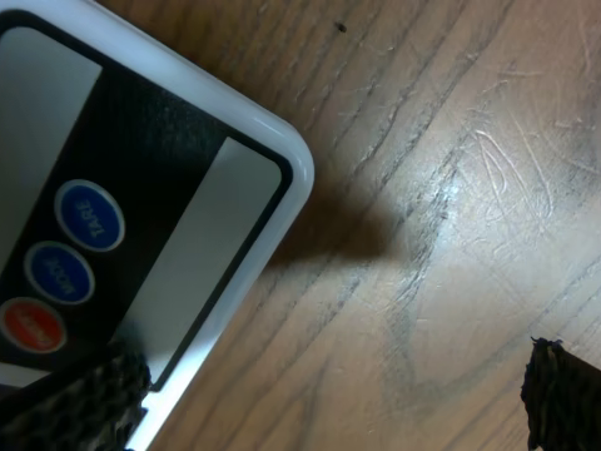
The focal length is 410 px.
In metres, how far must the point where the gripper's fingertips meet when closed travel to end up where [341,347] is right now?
0.035

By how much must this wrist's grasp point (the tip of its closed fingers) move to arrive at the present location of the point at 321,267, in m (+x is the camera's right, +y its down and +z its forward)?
(-0.002, -0.022, 0.022)

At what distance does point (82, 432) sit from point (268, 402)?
0.061 m

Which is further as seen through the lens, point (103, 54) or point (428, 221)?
point (428, 221)

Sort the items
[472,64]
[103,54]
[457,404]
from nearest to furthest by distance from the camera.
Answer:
[103,54] < [472,64] < [457,404]

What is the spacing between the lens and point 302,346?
0.415 feet

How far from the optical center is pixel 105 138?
0.076m

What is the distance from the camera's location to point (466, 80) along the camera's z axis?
0.103 meters

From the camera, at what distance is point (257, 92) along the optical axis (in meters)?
0.096

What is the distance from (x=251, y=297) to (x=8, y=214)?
0.194ft

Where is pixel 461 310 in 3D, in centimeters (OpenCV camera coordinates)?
(5.4, 2.9, 13.3)

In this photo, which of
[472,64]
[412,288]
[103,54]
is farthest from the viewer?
[412,288]

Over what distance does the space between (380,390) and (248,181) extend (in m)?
0.093

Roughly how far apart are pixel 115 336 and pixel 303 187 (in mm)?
54

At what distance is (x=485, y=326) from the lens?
0.451 ft

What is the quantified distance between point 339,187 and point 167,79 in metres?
0.051

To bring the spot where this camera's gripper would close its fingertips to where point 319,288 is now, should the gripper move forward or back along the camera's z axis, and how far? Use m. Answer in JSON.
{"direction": "forward", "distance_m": 0.025}

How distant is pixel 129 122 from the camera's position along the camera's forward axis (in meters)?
0.076

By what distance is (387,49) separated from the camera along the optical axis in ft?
0.317

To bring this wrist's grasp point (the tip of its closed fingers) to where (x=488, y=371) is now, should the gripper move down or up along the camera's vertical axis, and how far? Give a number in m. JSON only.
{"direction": "down", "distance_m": 0.021}

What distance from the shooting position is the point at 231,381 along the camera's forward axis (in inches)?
4.99

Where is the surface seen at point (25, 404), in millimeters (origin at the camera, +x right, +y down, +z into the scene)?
(-44, 29, 70)

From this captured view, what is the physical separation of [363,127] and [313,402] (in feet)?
0.300

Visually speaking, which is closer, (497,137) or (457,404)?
(497,137)

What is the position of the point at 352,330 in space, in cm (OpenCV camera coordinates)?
(1.7, 3.3, 12.7)

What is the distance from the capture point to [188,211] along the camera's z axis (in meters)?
0.086
